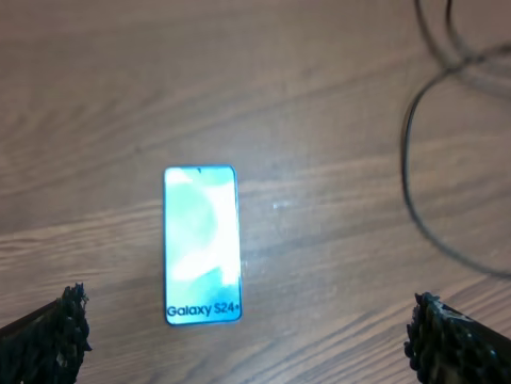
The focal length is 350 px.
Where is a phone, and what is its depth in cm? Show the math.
Location: (203, 289)
Edge pixels: (201, 165), (204, 322)
Size in pixels = √((204 - 201)² + (322 - 165)²) = 157 px
Physical size ≈ 15.8 cm
Distance from the camera = focal length × physical size / size in pixels = 350 × 15.8 / 157 = 35.2 cm
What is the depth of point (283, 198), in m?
0.378
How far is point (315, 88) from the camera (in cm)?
41.0
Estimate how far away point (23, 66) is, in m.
0.372
